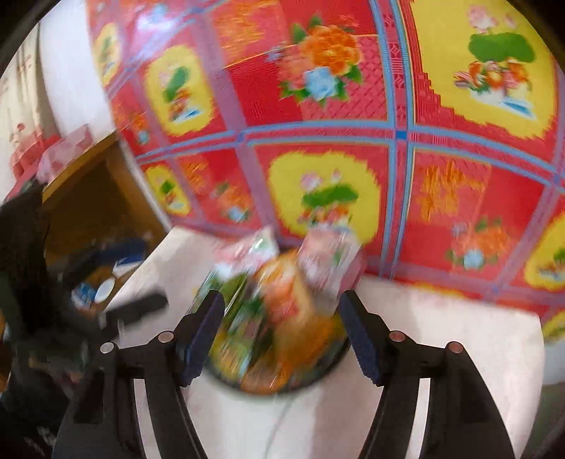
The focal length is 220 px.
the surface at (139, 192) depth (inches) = 15.8
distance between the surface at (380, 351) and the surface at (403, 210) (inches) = 5.3
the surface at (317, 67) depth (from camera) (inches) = 4.6
